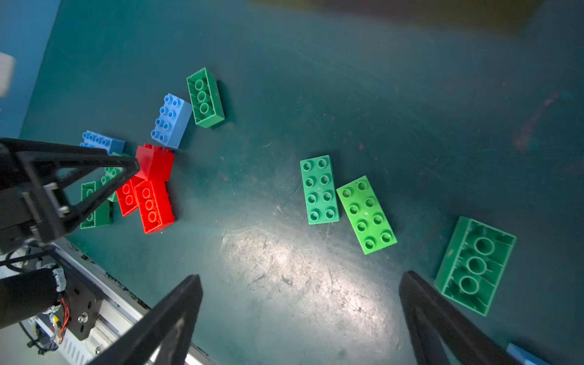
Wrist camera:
**Question:** Which side of the small red studded plastic brick at (155, 157), right or left, should a spoon go if it must sit between the small red studded plastic brick at (155, 157) and the green brick at (475, 260) in the picture?
**Answer:** right

**Question:** Suppose a depth sensor's output is colored so far things are bright and near things are dark. Which of the small red studded plastic brick at (155, 157) or the green brick at (475, 260) shows up darker?
**Answer:** the green brick

**Question:** If a second camera were placed far out along the first camera's view direction, facing back at it, which object would it see as closer, the light blue brick at (167, 133) or the green brick at (475, 260)?
**Answer:** the light blue brick

**Question:** Knock the small red studded plastic brick at (155, 157) into the green brick at (475, 260): which way does the green brick at (475, 260) go on camera, left or right?
**Answer:** right

